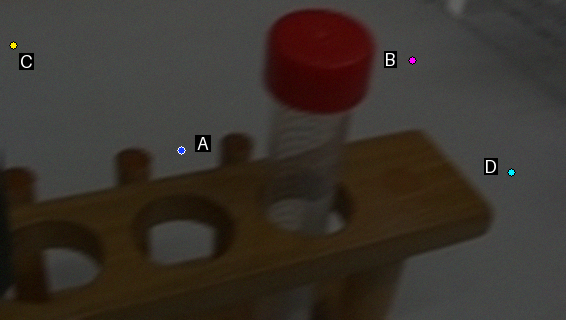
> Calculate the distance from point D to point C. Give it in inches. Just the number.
10.1
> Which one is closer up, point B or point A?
point A
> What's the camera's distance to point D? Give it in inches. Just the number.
12.6
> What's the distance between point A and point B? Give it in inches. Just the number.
6.1
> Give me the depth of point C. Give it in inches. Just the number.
13.5
